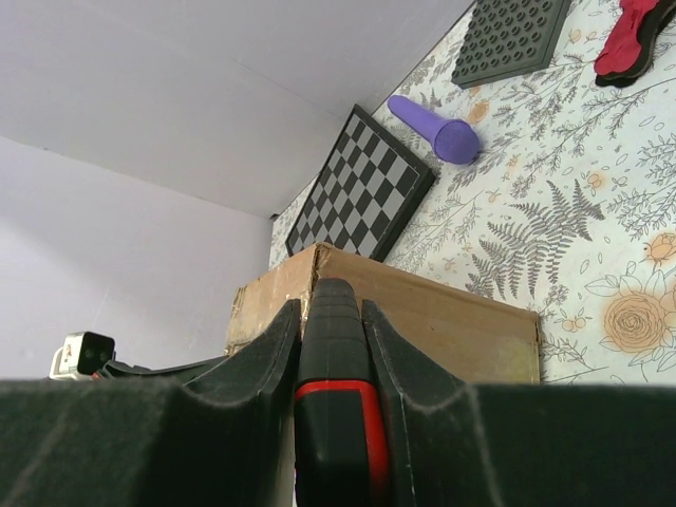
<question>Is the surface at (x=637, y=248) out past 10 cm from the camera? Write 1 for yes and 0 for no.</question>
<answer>1</answer>
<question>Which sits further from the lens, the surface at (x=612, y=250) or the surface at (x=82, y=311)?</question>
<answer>the surface at (x=82, y=311)</answer>
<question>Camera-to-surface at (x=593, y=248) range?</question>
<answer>33.1 cm</answer>
